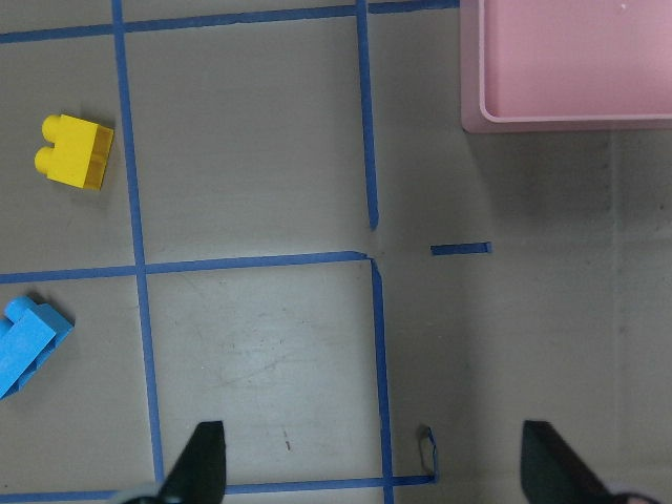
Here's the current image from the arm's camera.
1. Find the depth of the point at (401,168). (Unit: mm) Roughly is fine. Say it as you would aloud.
four hundred eighty-four millimetres
2. Measure the straight-line distance from the point at (650,140) to the point at (77,286). (Unit: mm) Roughly is fine. Say it as you would aloud.
five hundred ninety-three millimetres
3. I need to know if the point at (277,470) is closer than 1000 millimetres to the camera.
yes
